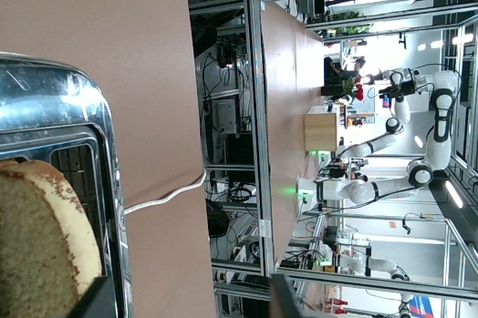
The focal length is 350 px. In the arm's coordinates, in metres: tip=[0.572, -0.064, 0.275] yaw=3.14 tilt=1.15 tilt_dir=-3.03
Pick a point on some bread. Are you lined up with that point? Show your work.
Bread: at (37, 251)
Spot straight below the gripper: (89, 271)
Offset right in the picture ≈ -0.016 m
Offset up in the picture ≈ 0.013 m
Picture right, in the arm's axes = (cos(yaw), sin(yaw)) = (cos(3.14), sin(3.14)) = (-1.000, 0.002)
Picture up, in the arm's axes = (-sin(yaw), cos(yaw)) = (-0.002, -1.000)
Move = offset right × picture right + offset up × picture up = -0.016 × (-1.000, 0.002) + 0.013 × (-0.002, -1.000) = (0.016, -0.013) m
Goal = tip + move = (0.572, -0.064) + (0.016, -0.013) = (0.588, -0.077) m
Distance to move = √(0.016² + (-0.013)²) = 0.021 m
Lined up (within 0.02 m)? 0.021 ≥ 0.02, so no
